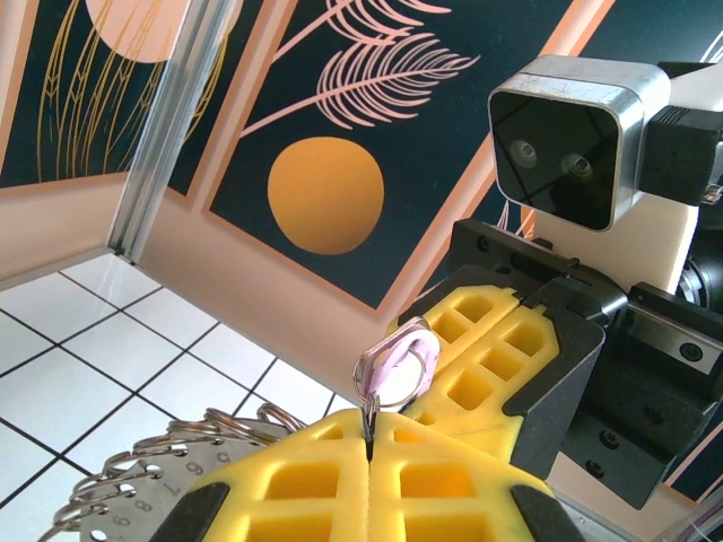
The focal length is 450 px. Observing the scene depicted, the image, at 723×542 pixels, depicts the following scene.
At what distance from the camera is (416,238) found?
66.1 cm

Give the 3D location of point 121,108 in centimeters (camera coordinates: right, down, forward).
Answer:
(-30.9, -21.4, 57.6)

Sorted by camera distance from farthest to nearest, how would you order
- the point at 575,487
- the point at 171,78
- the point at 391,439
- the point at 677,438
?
the point at 575,487 > the point at 171,78 > the point at 677,438 > the point at 391,439

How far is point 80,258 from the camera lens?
2.066 feet

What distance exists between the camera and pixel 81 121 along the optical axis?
526 millimetres

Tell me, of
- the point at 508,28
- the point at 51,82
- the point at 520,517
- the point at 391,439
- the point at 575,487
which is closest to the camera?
the point at 520,517

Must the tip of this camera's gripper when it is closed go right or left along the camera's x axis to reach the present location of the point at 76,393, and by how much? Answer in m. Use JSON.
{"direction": "left", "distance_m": 0.287}

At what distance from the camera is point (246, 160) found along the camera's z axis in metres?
0.670

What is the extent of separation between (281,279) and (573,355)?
0.623 meters

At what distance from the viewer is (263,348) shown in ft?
2.179

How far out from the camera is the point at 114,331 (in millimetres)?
541

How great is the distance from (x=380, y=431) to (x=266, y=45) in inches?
25.53

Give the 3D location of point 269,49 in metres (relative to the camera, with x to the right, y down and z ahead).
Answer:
(-0.124, -0.311, 0.615)

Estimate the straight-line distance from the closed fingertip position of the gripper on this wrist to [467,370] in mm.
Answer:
45

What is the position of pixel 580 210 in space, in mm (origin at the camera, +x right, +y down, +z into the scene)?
(67, -19, 135)

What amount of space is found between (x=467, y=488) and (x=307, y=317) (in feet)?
2.195

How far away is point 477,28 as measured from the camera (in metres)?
0.561

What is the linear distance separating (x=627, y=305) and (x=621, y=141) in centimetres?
5.6

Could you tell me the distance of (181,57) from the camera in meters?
0.611

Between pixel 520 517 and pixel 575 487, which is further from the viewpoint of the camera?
pixel 575 487

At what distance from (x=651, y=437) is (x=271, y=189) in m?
0.608

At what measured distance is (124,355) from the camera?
51.9 centimetres

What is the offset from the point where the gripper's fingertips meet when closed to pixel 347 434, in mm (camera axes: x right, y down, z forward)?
(-4, -5, -13)

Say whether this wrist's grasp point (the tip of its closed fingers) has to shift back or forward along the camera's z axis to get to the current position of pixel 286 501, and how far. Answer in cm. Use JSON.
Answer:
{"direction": "back", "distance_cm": 3.3}

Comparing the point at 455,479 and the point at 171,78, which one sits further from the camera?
the point at 171,78

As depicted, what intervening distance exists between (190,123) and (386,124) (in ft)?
0.969

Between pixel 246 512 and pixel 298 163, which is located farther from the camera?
pixel 298 163
